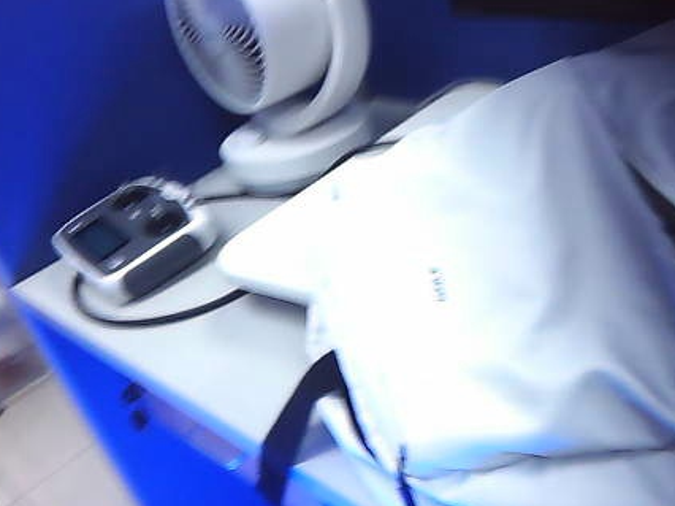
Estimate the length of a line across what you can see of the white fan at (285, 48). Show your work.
Actual size ≈ 23.8 cm
Edge pixels: (200, 82), (367, 17)
Apparent size = sqrt((367 - 200)^2 + (82 - 17)^2) = 179 px
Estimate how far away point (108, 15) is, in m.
0.874
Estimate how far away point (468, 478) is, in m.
0.430
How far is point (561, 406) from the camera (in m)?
0.410
